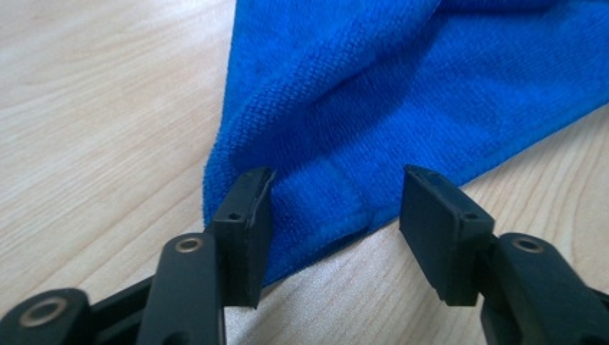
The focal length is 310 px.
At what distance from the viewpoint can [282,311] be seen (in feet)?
0.331

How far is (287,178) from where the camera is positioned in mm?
101

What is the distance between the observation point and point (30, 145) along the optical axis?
0.450 feet

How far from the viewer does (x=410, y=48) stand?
0.395ft

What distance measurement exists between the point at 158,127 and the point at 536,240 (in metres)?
0.141

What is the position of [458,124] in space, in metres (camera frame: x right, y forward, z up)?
(0.055, 0.111, 0.017)

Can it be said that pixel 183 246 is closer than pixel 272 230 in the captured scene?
Yes

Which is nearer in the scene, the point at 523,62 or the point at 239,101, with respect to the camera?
the point at 239,101

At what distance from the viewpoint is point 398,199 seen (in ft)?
0.323

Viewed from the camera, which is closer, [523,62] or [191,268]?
[191,268]

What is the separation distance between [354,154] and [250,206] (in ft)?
0.156

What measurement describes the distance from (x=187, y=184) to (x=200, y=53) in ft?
0.253

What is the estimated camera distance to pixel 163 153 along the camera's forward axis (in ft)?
0.435

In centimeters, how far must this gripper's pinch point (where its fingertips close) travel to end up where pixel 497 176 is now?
6.6

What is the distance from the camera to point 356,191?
0.098m

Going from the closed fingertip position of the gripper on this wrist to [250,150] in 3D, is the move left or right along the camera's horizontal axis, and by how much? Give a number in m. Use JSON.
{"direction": "left", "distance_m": 0.026}

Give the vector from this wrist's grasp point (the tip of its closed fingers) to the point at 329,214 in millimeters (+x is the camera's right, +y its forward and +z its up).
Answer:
(-2, -19, -5)

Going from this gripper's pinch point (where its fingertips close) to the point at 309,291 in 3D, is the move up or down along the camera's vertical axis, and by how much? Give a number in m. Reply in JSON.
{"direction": "down", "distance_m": 0.032}

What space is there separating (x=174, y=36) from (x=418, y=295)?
6.78 inches

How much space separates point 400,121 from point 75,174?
13.3 centimetres

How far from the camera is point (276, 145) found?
10.1 cm

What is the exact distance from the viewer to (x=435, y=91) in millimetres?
119

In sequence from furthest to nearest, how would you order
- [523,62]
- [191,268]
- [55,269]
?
[523,62]
[55,269]
[191,268]

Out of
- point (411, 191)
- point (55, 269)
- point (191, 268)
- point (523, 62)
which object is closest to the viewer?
point (191, 268)

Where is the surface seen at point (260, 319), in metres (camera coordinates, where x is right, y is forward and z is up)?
(-0.014, 0.100, -0.047)

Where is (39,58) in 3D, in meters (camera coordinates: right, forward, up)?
(-0.142, 0.165, 0.061)

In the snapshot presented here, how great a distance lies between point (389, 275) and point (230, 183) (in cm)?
6.1
